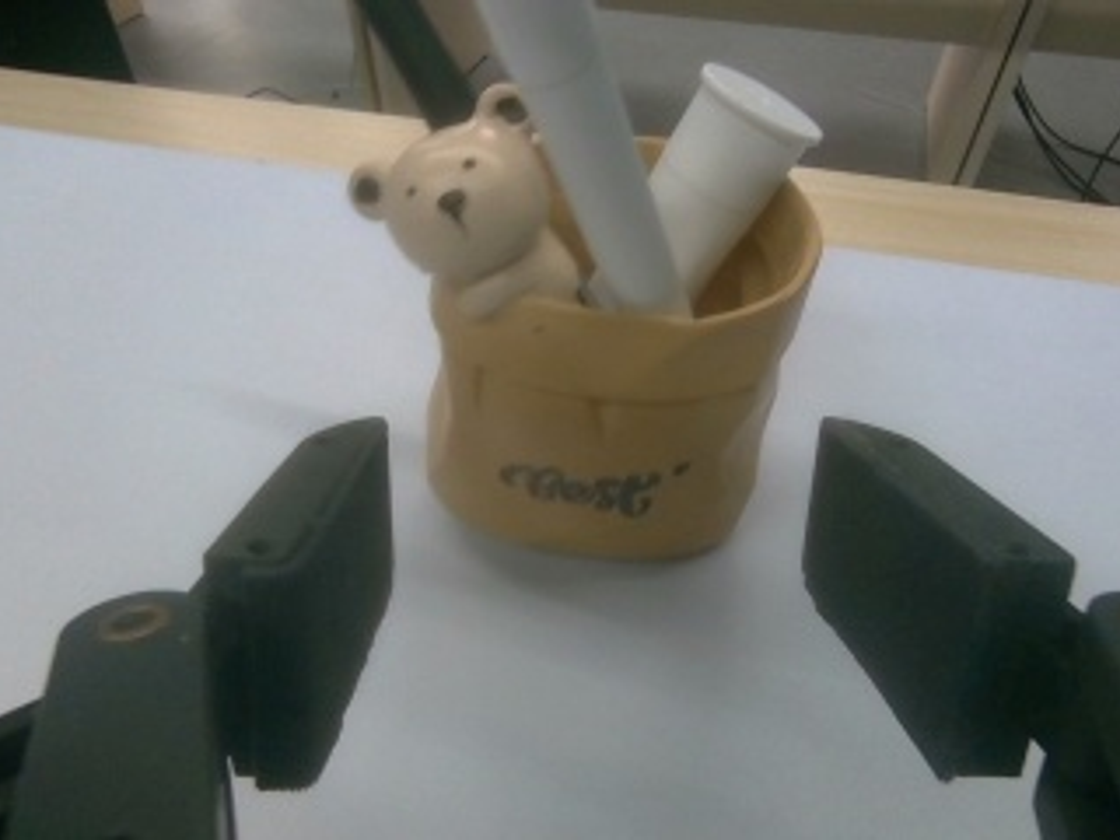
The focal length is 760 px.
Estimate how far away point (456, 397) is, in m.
0.163
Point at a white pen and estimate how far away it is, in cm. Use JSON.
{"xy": [593, 138], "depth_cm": 12.1}
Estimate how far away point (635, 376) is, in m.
0.140
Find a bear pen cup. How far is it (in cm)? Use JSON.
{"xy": [600, 411], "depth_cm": 14.7}
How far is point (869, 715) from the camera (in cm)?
16.1
